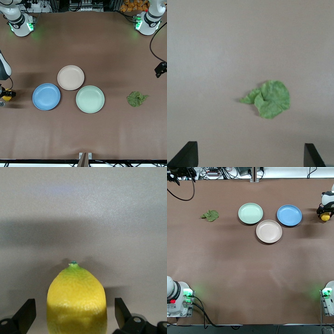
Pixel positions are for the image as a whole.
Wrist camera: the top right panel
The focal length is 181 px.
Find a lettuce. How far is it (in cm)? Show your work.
Position in the image: (268, 99)
Endpoints: (258, 87), (275, 115)
Span in the image = sqrt((275 - 258)**2 + (115 - 87)**2) = 33 px
Actual span ~ 9.6 cm
Depth = focal length * actual span / span in the image = 181 * 9.6 / 33 = 52.7 cm
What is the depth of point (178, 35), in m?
0.521
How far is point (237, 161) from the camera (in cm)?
52.4
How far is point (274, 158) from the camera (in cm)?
52.8
